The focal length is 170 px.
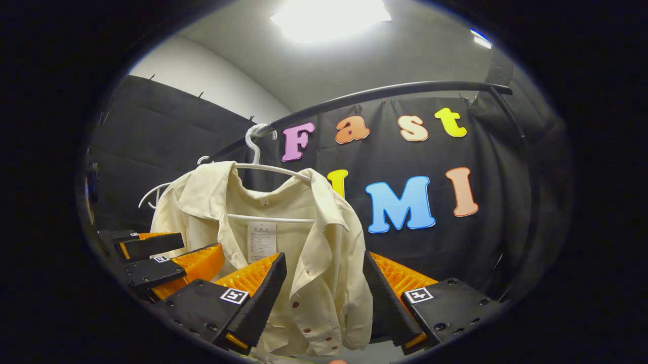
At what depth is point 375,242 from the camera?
2.312ft

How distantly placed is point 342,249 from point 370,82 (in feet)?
7.86

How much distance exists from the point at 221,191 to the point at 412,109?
1.13 m

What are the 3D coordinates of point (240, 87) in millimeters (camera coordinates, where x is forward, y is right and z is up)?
(1579, -1150, 1524)

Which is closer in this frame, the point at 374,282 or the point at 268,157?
the point at 374,282

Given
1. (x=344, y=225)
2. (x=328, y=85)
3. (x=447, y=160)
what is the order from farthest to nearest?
(x=328, y=85) → (x=447, y=160) → (x=344, y=225)

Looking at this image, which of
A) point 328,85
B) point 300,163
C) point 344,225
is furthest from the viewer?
point 328,85

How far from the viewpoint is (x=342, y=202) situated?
0.825 ft

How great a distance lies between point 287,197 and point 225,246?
0.456ft

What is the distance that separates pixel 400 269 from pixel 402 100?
119.9 cm

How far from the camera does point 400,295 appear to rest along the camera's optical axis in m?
0.07

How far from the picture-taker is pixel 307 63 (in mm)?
1458

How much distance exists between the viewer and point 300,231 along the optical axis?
264mm

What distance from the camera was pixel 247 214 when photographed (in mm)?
254

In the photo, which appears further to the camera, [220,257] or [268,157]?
[268,157]

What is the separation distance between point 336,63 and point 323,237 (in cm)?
220.8

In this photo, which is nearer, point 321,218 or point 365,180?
point 321,218

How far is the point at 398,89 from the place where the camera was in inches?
6.08

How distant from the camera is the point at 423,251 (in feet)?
1.93

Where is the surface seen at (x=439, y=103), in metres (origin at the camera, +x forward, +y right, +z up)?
(0.761, 0.783, 0.639)

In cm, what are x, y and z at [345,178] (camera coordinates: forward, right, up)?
(87.9, 11.1, 4.5)

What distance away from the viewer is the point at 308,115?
0.22 metres

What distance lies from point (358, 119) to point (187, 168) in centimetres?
114.2
